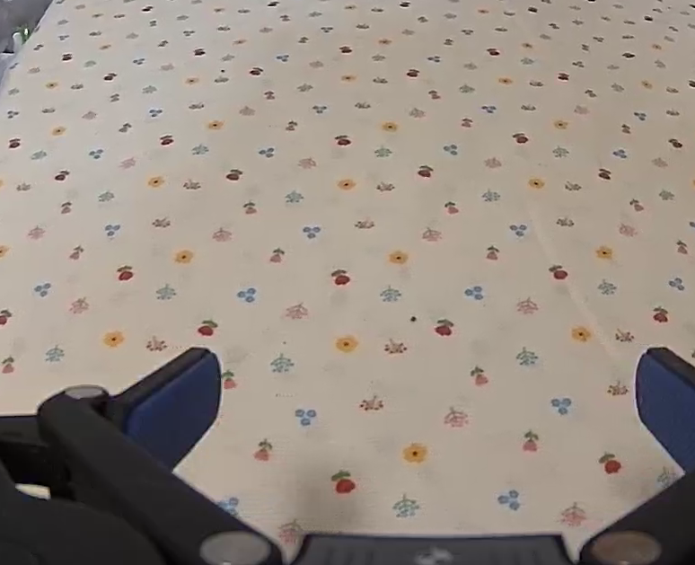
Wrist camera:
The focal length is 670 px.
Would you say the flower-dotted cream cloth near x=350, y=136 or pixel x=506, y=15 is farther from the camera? pixel x=506, y=15
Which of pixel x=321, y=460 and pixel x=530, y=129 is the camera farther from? pixel x=530, y=129
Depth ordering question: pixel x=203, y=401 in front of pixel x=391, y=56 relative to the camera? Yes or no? yes
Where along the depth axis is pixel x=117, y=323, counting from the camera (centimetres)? 25.4 centimeters
